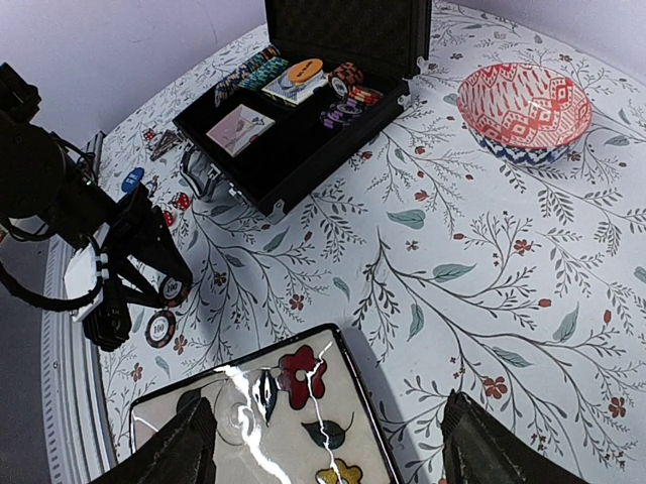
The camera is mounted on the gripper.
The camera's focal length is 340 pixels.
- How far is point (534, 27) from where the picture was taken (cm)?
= 37.1
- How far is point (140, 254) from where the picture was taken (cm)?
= 25.6
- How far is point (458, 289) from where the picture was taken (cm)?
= 23.4
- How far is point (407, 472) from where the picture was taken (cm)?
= 18.0
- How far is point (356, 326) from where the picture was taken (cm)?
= 24.6
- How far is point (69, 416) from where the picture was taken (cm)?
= 28.8
